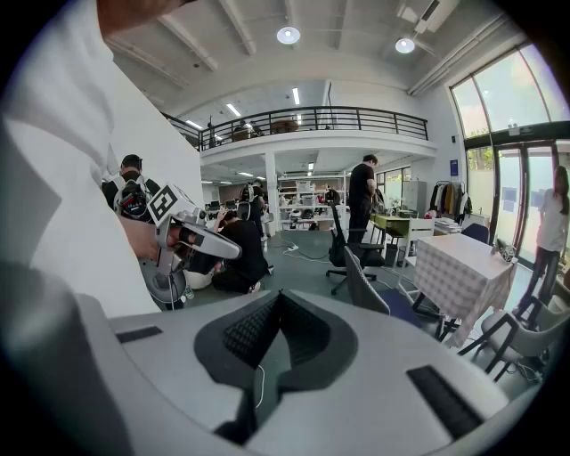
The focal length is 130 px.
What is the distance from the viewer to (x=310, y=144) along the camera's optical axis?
3267 mm

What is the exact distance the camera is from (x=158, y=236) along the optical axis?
17.6 cm

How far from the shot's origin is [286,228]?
181.13 inches

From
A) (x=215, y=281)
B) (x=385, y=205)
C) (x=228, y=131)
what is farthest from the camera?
(x=228, y=131)

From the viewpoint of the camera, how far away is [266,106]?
5.018m

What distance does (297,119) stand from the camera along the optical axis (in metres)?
3.508

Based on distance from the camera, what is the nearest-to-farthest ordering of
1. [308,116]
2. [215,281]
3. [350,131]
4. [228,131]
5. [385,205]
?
1. [215,281]
2. [385,205]
3. [350,131]
4. [308,116]
5. [228,131]

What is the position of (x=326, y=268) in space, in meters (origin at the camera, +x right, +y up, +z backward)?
(0.649, -0.645, -1.968)

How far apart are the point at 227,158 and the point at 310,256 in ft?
12.426

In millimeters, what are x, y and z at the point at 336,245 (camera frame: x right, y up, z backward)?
(553, -201, -1372)

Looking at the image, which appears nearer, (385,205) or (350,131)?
(385,205)

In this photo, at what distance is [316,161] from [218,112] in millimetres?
5133

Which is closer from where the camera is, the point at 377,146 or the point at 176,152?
the point at 176,152

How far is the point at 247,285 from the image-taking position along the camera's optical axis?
1.386 m

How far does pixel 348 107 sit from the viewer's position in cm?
296.4

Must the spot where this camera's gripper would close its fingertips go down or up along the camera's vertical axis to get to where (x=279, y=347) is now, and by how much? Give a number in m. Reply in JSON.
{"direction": "down", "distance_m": 0.930}

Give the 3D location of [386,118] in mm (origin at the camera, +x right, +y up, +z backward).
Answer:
(3035, 3232, -2782)

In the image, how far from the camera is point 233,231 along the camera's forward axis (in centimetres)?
130.4

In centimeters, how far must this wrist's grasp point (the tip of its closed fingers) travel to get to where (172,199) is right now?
22.3

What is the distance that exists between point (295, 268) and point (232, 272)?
1.013 m

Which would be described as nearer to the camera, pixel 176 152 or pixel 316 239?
pixel 176 152

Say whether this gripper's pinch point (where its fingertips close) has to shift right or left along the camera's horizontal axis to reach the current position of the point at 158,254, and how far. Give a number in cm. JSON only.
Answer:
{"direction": "left", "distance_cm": 22.6}

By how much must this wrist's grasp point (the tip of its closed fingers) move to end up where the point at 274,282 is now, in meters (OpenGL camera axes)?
(-0.117, -0.700, -1.617)

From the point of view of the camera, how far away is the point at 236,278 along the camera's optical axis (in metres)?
1.352

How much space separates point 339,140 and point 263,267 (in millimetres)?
3664

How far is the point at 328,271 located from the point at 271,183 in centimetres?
287.6

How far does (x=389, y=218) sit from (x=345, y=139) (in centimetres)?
265.0
